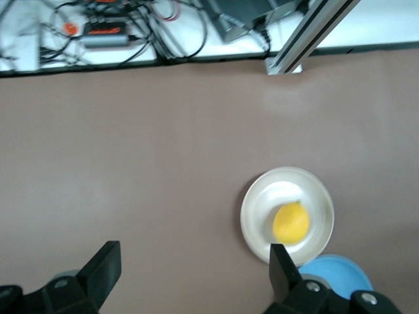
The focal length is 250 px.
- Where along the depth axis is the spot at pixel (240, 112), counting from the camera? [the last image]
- 0.557 m
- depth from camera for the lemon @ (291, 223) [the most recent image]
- 0.481 m
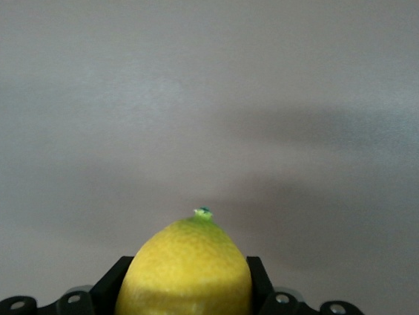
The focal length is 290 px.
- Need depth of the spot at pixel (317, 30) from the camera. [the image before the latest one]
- 0.415 m
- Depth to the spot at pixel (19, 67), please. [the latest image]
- 0.273 m
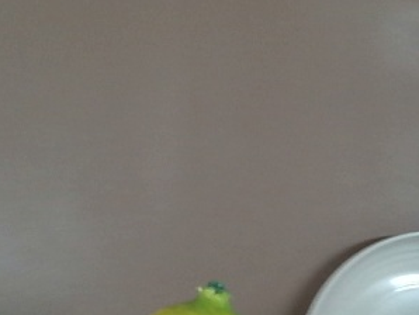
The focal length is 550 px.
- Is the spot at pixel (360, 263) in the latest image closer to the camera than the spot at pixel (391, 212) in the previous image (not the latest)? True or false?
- false
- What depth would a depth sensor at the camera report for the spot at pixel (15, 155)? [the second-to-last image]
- 0.287 m
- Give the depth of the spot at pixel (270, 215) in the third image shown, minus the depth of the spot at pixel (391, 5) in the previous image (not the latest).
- 0.179 m
